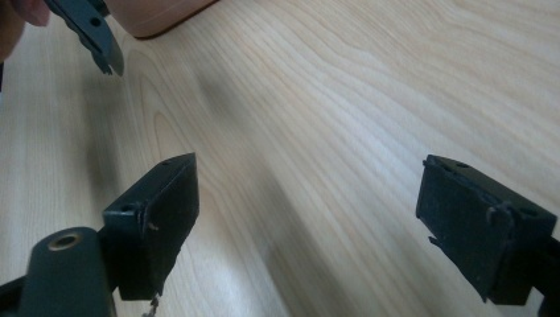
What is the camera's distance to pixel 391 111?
0.147m

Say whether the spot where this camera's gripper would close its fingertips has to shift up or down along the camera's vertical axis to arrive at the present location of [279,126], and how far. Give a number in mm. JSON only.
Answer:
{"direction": "up", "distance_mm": 24}

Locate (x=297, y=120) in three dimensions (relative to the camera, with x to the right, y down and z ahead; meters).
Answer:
(0.010, -0.021, 0.159)

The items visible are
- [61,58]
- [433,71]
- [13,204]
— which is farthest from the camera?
[61,58]

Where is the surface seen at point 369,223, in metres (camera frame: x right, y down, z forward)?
(0.038, 0.028, 0.122)

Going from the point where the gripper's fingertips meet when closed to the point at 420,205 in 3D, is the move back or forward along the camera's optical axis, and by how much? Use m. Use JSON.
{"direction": "back", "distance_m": 0.019}

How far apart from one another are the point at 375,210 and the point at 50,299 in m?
0.111

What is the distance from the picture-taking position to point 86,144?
7.64 inches

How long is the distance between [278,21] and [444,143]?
144 millimetres

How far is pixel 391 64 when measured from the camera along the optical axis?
16.3 centimetres

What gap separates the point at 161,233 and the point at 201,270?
2.71 inches

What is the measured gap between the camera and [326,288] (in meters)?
0.114

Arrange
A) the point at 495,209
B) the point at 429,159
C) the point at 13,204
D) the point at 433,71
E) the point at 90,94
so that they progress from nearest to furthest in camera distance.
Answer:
the point at 495,209, the point at 429,159, the point at 433,71, the point at 13,204, the point at 90,94

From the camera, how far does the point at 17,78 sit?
0.264 m

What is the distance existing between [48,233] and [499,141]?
0.238 m

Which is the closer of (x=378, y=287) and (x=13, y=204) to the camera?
(x=378, y=287)

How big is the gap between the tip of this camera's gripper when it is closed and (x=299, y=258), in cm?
3.7

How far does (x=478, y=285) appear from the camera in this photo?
0.070 m

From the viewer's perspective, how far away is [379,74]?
161 millimetres

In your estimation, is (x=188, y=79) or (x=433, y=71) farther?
(x=188, y=79)

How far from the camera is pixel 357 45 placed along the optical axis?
177 millimetres

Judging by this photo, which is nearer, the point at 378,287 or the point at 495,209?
the point at 495,209

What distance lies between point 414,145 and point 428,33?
0.079m

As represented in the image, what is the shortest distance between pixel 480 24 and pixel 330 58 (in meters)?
0.085

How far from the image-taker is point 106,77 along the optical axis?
229 millimetres

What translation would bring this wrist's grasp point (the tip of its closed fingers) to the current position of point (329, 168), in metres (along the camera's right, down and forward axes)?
(0.015, -0.002, 0.027)

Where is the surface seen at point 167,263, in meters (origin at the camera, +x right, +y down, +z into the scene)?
(-0.028, 0.027, 0.072)
